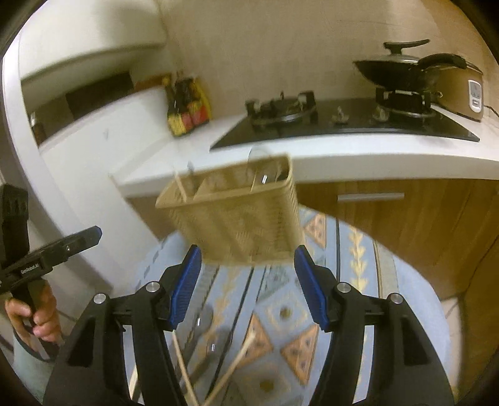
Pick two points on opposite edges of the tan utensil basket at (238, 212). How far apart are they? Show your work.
Actual size ~ 15.0 cm
Opposite edges: (220, 167), (236, 264)
Apparent size = sqrt((236 - 220)**2 + (264 - 167)**2) = 98 px
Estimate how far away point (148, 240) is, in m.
0.629
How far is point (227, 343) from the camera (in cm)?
20.1
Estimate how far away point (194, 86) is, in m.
0.714
